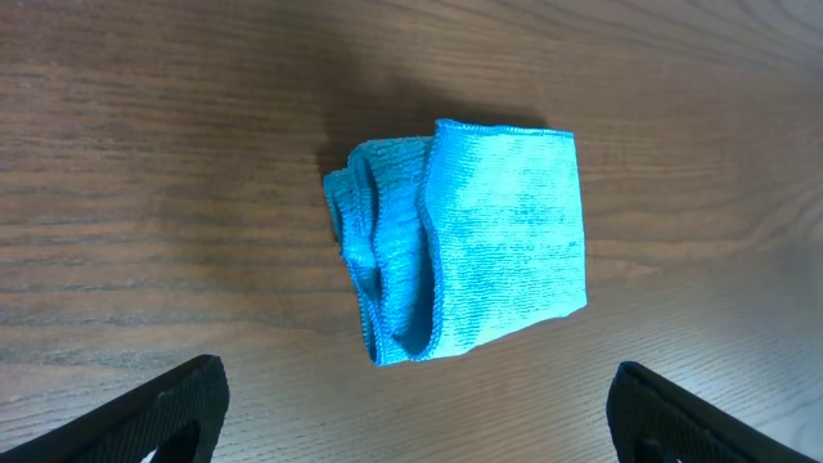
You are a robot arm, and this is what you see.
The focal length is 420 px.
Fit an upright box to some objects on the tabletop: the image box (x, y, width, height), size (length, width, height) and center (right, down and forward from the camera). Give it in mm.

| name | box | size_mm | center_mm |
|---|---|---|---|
| blue cloth | [324, 120, 262, 245] | [153, 112, 55] | [35, 3, 238] |

